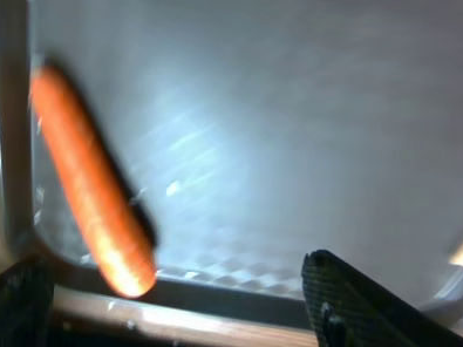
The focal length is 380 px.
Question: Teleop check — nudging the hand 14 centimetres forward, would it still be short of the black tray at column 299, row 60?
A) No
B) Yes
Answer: A

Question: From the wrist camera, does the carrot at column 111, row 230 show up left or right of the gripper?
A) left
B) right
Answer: A

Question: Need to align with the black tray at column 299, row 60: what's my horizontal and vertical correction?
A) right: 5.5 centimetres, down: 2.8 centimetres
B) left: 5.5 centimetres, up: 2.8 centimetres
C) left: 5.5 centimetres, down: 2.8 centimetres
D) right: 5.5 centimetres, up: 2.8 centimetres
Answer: D

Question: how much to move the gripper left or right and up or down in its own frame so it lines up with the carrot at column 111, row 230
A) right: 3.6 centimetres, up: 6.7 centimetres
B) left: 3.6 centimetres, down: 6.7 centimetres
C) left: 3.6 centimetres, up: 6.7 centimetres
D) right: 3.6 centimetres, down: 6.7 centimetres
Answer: B

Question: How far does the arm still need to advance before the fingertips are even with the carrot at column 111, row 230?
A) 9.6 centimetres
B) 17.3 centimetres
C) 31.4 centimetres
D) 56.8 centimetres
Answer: A

